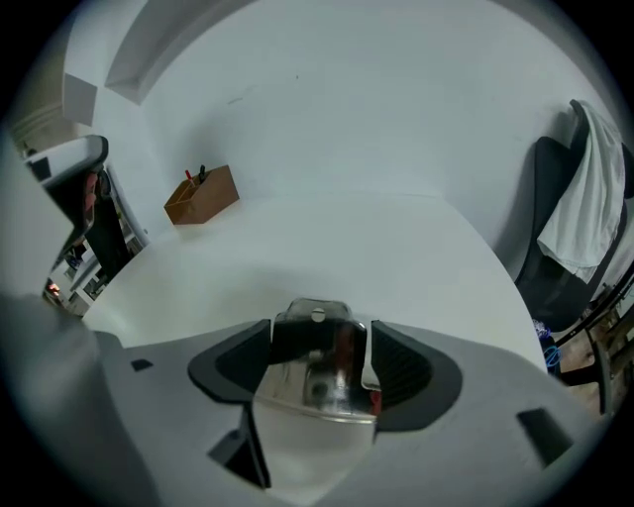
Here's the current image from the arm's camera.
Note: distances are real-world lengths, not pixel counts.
1. Find the distance between the point at (293, 264) and the point at (216, 309). Use a full sentence.
A straight line from the point at (293, 264) to the point at (216, 309) would be 4.8 in long.
2. The point at (257, 252) to the point at (346, 116), how far? Use a full sentence.
Measured point to point, the point at (257, 252) and the point at (346, 116) are 12.9 in apart.
3. From the camera, how far is the point at (222, 148)? Use a full sentence.
The point at (222, 148) sits 13.7 in from the camera.
4. I'd like the distance from the camera to the point at (293, 264). Use a full sentence.
Seen from the camera, the point at (293, 264) lies at a depth of 8.2 in.
5. Who's farther from the camera here, the point at (346, 116) or the point at (229, 202)? Use a full sentence.
Between the point at (346, 116) and the point at (229, 202), the more distant from the lens is the point at (229, 202).
6. Depth of the point at (216, 309) from the viewer? Use a full sentence.
Measured from the camera, the point at (216, 309) is 6.6 in away.
7. how about the point at (257, 252), is it farther than 20 in from the camera
No
